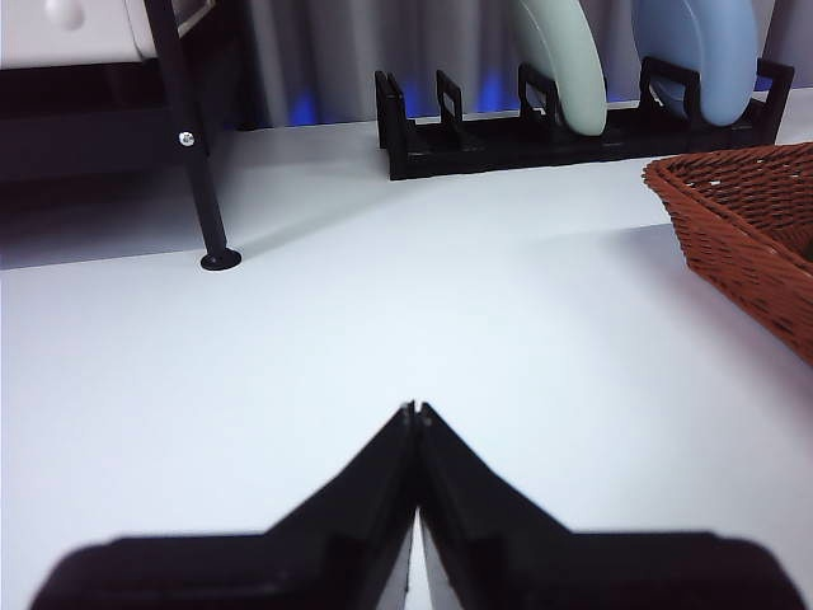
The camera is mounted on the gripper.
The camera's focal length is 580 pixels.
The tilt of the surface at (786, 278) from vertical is 24°.
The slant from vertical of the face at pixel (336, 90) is 2°.
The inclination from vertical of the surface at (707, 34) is 18°.
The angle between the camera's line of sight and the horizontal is 33°.
